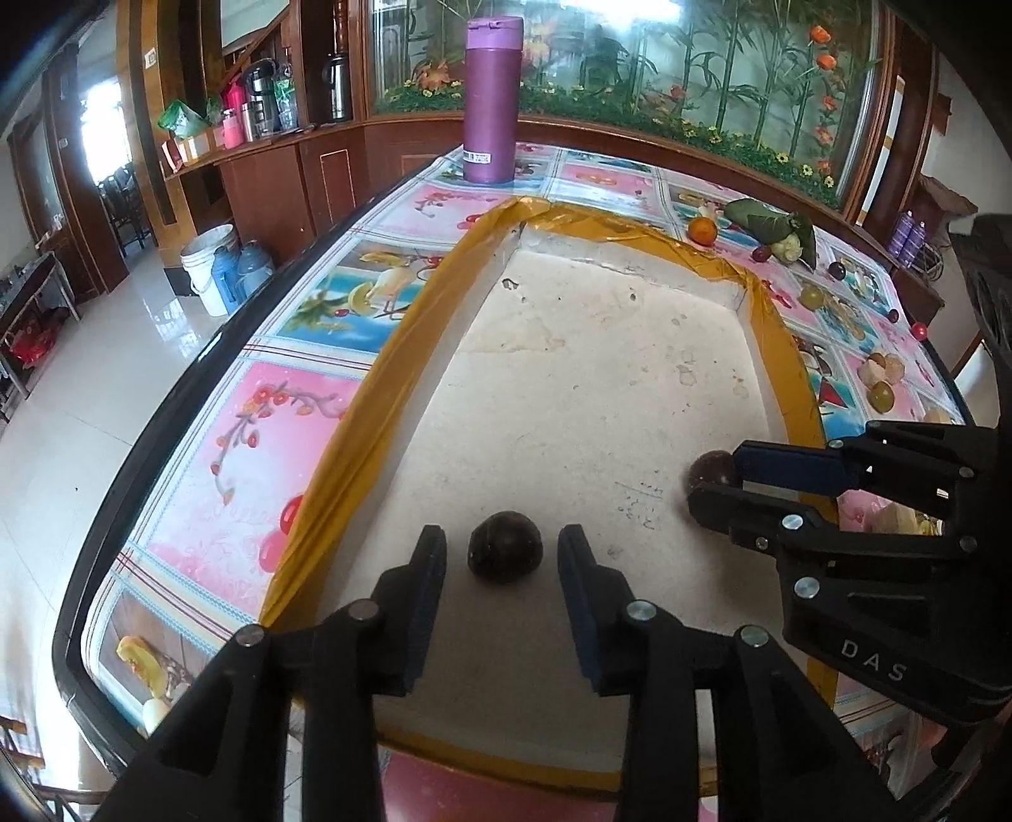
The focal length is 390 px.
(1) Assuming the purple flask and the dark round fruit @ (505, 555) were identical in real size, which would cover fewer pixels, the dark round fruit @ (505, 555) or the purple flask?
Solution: the purple flask
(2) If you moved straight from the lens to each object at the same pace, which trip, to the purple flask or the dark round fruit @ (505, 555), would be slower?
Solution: the purple flask
